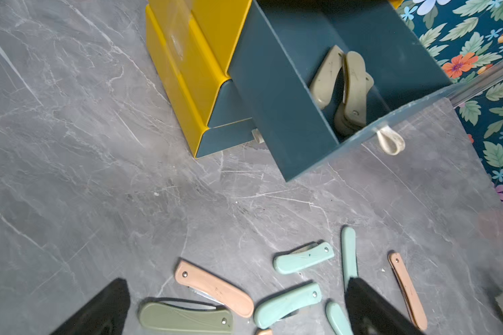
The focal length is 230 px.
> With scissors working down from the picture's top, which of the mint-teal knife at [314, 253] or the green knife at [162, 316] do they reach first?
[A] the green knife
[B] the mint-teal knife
B
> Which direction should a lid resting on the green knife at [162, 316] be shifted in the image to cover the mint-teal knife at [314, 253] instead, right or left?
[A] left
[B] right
B
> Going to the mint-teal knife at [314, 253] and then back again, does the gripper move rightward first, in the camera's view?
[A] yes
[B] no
A
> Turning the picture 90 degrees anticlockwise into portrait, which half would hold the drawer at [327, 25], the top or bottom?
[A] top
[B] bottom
A
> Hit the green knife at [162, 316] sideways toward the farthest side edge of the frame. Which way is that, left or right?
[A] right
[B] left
A
